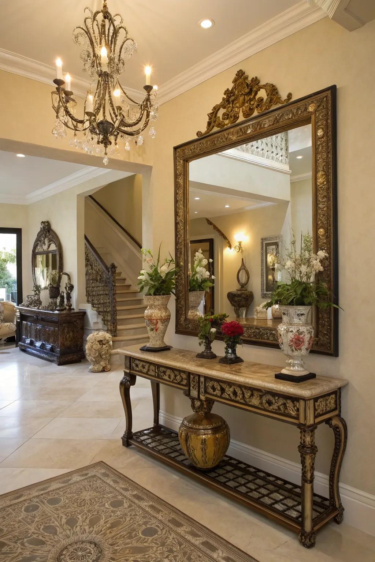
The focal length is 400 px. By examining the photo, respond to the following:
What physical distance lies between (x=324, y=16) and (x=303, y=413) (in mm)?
2398

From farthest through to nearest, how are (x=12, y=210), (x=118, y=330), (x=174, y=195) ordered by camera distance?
(x=12, y=210)
(x=118, y=330)
(x=174, y=195)

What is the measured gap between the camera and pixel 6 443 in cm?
367

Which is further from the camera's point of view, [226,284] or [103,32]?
[226,284]

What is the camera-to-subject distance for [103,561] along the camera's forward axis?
2.09 m

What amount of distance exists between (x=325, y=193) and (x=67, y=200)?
6052 mm

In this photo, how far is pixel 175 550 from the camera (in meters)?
2.18

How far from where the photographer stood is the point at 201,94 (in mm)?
3381

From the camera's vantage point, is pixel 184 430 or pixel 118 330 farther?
pixel 118 330

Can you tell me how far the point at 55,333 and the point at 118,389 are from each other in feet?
7.10

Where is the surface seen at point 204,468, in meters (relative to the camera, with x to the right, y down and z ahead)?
(0.12, 1.35, 2.89)

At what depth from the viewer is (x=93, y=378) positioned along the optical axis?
236 inches

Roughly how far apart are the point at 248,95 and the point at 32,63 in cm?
172

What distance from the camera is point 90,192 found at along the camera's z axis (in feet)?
23.1

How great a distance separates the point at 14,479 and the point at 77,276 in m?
4.74

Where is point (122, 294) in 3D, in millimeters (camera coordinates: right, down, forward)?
(-1331, 280, 8234)

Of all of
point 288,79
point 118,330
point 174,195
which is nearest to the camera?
point 288,79

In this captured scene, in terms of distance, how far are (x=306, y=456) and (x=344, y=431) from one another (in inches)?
13.6

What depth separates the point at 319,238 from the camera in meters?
2.51

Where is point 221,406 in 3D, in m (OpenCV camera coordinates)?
(0.28, 1.04, 3.34)

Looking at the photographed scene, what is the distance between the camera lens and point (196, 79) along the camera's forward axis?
3.39 metres

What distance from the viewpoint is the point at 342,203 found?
2436 millimetres

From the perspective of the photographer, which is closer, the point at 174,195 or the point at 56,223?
the point at 174,195
